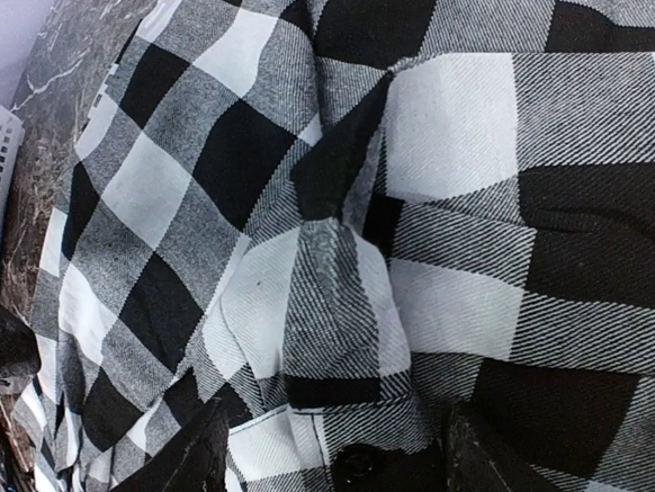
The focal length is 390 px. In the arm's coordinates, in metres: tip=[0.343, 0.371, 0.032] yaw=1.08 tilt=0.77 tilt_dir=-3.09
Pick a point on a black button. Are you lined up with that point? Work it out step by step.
Black button: at (358, 463)
Going straight down, the gripper lands at: (335, 418)
Gap right in the picture ≈ 0.010 m
Gap up in the picture ≈ -0.010 m
Picture right, in the arm's axes = (cos(yaw), sin(yaw)) = (cos(1.08), sin(1.08)) = (0.471, 0.882)
Picture up, in the arm's axes = (-sin(yaw), cos(yaw)) = (-0.882, 0.471)
Move = gap right × picture right + gap up × picture up = 0.010 × (0.471, 0.882) + (-0.010) × (-0.882, 0.471) = (0.014, 0.004) m
New position = tip + move = (0.343, 0.371) + (0.014, 0.004) = (0.357, 0.375) m
Distance to move = √(0.014² + 0.004²) = 0.015 m
Lined up (within 0.02 m)? 0.015 < 0.02, so yes
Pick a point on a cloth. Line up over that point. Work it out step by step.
Cloth: at (380, 188)
Going straight down, the gripper lands at: (335, 418)
Gap right in the picture ≈ 0.012 m
Gap up in the picture ≈ 0.061 m
Picture right, in the arm's axes = (cos(yaw), sin(yaw)) = (cos(1.08), sin(1.08)) = (0.471, 0.882)
Picture up, in the arm's axes = (-sin(yaw), cos(yaw)) = (-0.882, 0.471)
Move = gap right × picture right + gap up × picture up = 0.012 × (0.471, 0.882) + 0.061 × (-0.882, 0.471) = (-0.048, 0.039) m
New position = tip + move = (0.343, 0.371) + (-0.048, 0.039) = (0.295, 0.410) m
Distance to move = √((-0.048)² + 0.039²) = 0.062 m
Lined up already (within 0.02 m)? 0.062 ≥ 0.02, so no
